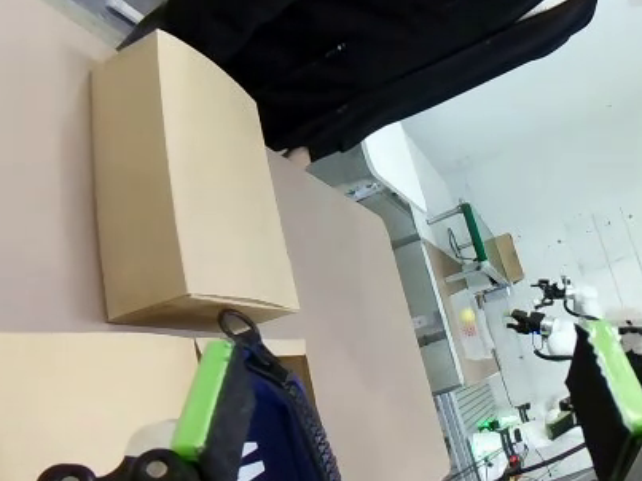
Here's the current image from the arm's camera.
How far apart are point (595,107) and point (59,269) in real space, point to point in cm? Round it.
374

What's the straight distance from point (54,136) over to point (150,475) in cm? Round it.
42

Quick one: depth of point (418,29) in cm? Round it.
72

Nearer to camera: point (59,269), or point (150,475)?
point (150,475)

